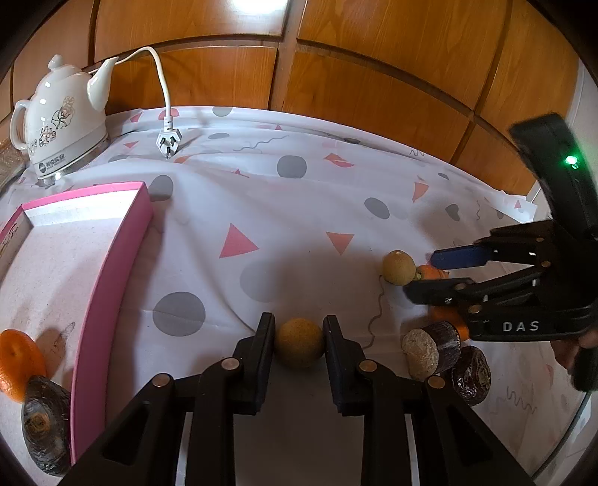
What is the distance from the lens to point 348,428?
9.0 cm

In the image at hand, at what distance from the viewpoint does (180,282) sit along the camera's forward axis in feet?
0.405

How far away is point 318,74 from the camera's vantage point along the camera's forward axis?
0.274 m

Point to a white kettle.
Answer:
(60, 120)

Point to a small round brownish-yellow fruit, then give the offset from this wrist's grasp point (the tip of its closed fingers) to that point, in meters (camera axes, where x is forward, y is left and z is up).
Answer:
(299, 348), offset (-0.030, -0.002, -0.006)

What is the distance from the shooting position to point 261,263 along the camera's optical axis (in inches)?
5.84

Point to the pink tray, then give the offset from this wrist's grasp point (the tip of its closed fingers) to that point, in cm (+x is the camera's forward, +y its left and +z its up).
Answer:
[112,269], offset (-3.7, 9.8, 3.0)

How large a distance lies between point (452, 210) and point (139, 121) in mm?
499

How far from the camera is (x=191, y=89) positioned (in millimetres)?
271

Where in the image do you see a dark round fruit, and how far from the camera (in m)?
(472, 375), 0.099 m

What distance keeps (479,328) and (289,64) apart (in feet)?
1.297

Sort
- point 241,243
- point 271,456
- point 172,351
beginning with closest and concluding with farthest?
point 271,456, point 172,351, point 241,243

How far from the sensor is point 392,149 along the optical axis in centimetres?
34.5

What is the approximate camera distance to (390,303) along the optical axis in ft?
0.495

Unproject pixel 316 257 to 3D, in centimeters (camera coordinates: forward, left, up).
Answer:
(16.2, -1.4, 0.2)

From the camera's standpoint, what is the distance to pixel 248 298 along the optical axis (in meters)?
0.130

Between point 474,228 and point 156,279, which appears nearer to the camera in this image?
point 156,279

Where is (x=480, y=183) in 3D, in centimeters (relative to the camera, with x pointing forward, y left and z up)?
(38.4, -42.8, 17.8)

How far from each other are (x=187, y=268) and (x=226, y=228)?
0.144ft

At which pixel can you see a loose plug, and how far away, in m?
(168, 142), 0.221 m

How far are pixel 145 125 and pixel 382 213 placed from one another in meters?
0.374

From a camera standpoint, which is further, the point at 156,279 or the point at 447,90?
the point at 447,90
